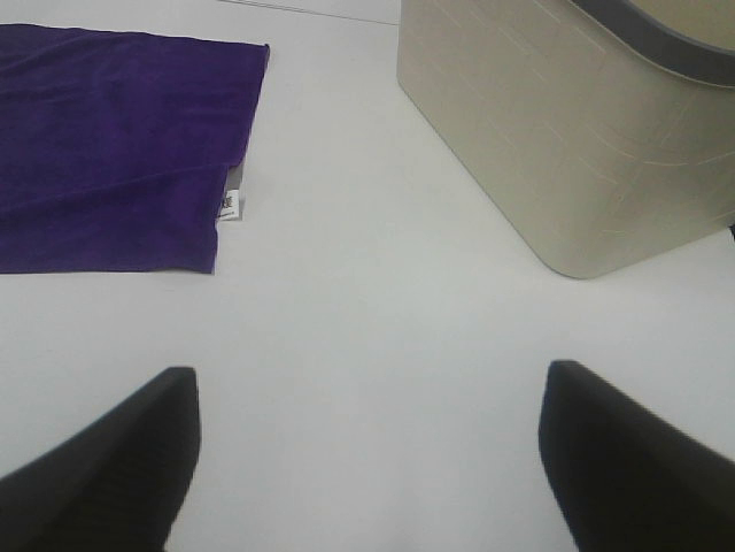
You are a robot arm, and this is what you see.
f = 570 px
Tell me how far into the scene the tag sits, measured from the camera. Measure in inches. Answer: 19
